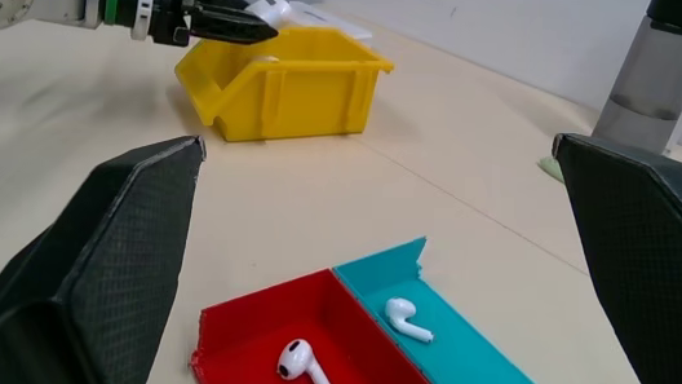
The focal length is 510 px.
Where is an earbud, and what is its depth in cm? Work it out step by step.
Pixel: (401, 309)
Edges: (391, 297), (418, 339)
Span in the image = √((418 − 391)² + (339 − 297)²) = 50 px
Actual span ≈ 2.6 cm
Distance = focal length × actual span ÷ span in the image = 510 × 2.6 ÷ 50 = 26.5 cm
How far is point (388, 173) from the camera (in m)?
0.463
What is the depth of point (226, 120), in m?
0.421
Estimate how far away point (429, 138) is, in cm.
54.3
